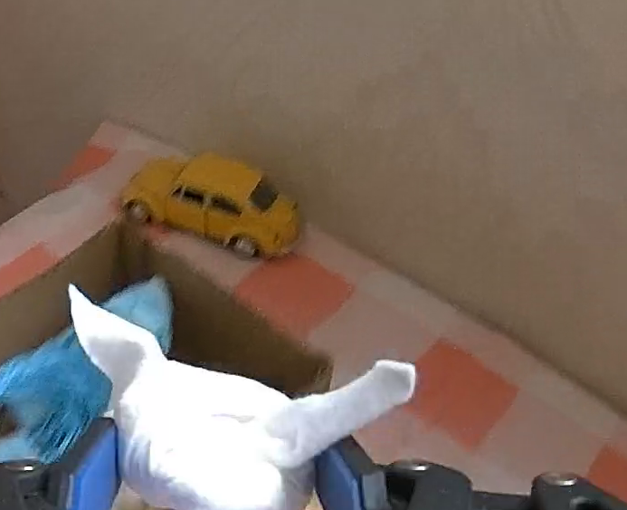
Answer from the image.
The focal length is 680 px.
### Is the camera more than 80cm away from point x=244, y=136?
no

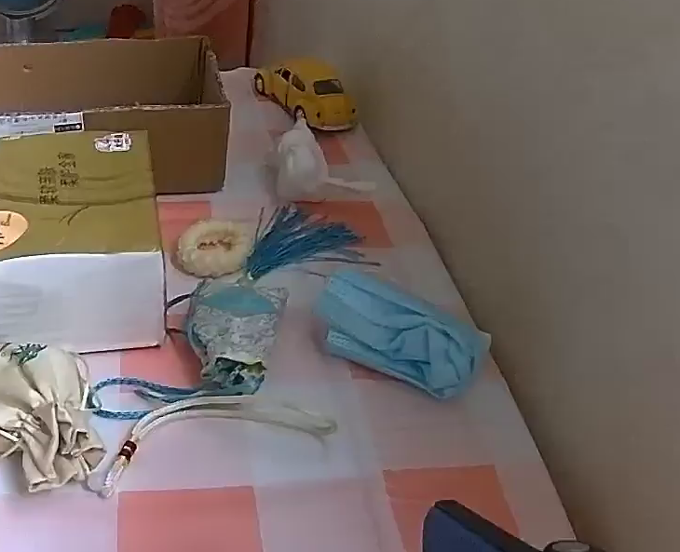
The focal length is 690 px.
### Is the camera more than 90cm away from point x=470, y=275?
no

